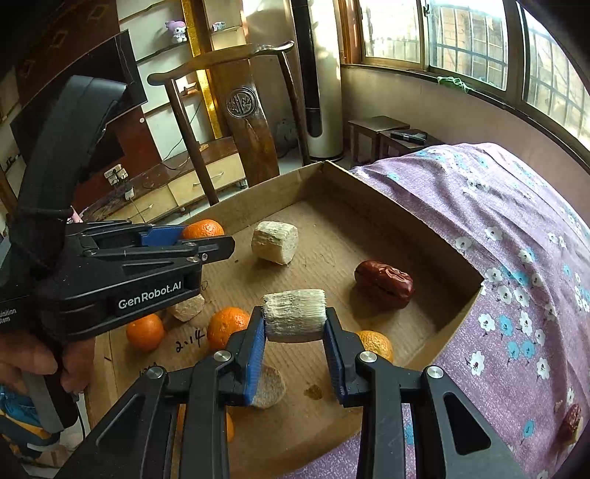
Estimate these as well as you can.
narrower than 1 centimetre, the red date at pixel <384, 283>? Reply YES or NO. NO.
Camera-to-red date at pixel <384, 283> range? Roughly 15.0 centimetres.
